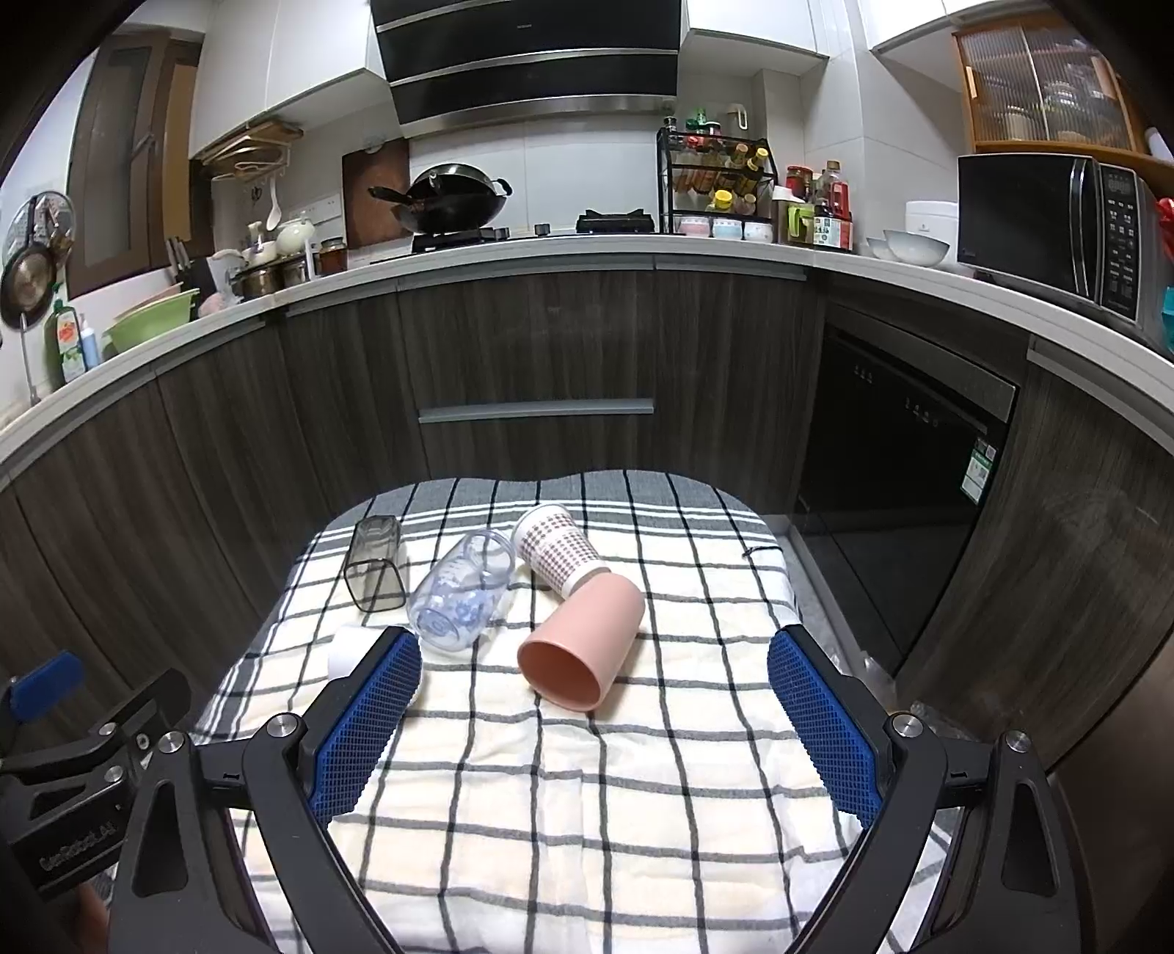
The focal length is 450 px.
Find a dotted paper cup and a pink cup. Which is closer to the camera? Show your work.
Dotted paper cup: at (548, 538), depth: about 43.3 cm
Pink cup: at (588, 621), depth: about 32.9 cm
Comparison: 32.9 < 43.3
Closer: pink cup
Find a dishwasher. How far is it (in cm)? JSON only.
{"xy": [907, 439], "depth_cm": 63.0}
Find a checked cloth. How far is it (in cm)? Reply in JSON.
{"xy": [674, 820], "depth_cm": 24.7}
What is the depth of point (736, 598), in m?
0.431
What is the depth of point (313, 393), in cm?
103.5
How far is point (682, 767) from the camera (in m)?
0.283
